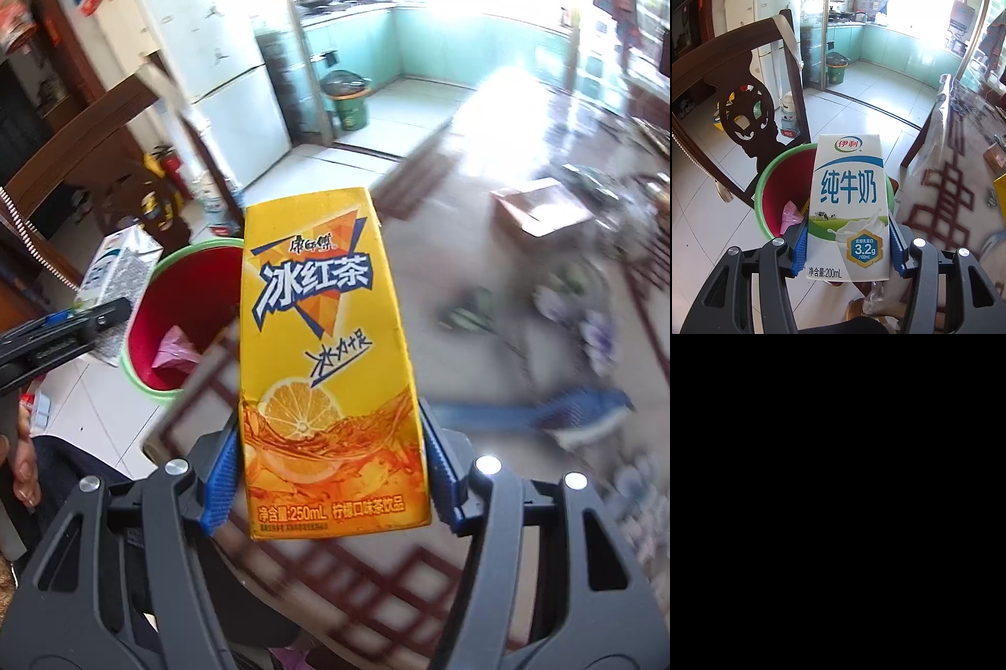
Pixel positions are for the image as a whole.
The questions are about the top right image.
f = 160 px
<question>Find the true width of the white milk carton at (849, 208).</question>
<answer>about 5.0cm</answer>
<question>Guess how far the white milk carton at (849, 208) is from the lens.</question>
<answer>about 9.8cm</answer>
